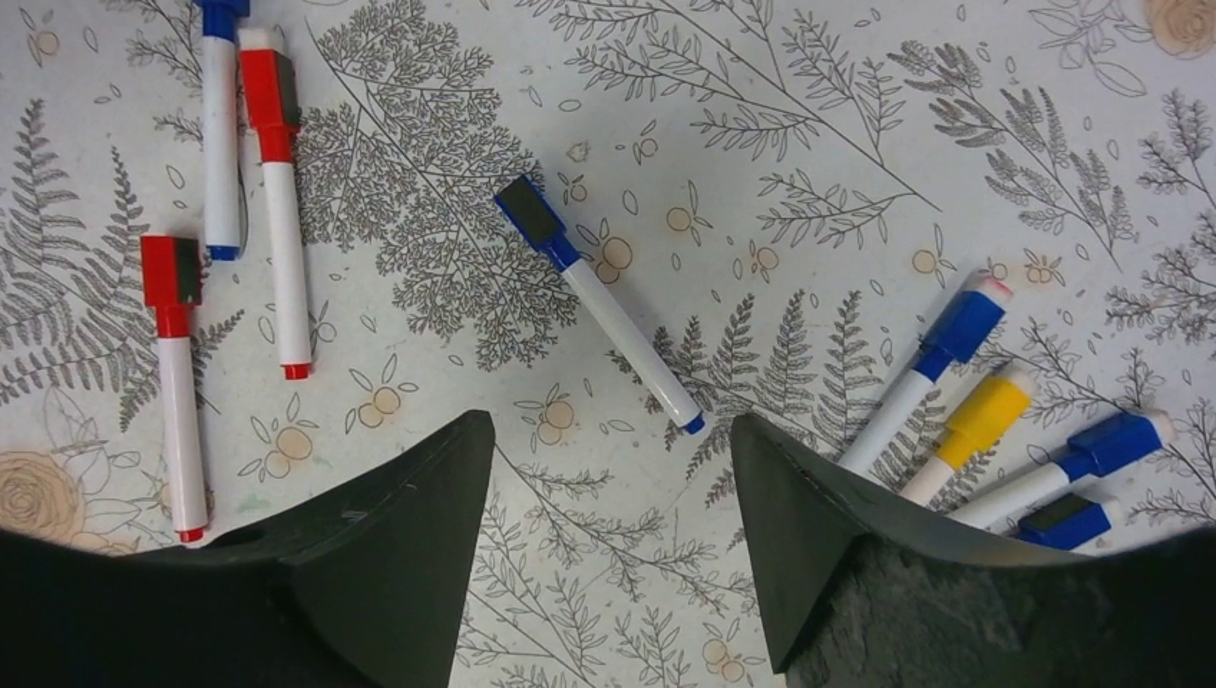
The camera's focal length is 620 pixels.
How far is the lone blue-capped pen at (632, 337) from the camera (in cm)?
20.5
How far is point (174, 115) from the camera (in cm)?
20.8
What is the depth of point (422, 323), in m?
0.22
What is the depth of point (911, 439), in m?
0.22
